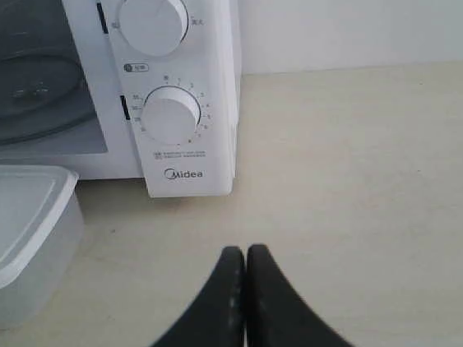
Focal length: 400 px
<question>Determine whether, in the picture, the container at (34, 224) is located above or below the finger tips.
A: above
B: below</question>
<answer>A</answer>
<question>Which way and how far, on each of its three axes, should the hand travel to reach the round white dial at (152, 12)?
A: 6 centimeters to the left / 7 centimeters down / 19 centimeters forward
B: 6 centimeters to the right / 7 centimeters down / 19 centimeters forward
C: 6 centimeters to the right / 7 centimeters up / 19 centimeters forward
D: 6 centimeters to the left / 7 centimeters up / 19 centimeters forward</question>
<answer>D</answer>
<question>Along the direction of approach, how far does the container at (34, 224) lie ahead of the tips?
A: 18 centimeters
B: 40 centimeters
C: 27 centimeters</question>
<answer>A</answer>
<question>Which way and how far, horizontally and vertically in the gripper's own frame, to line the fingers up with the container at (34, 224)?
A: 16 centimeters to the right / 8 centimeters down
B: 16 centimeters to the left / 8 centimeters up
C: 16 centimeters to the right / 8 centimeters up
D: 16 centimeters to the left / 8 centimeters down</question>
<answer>D</answer>
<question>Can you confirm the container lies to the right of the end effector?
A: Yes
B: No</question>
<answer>B</answer>
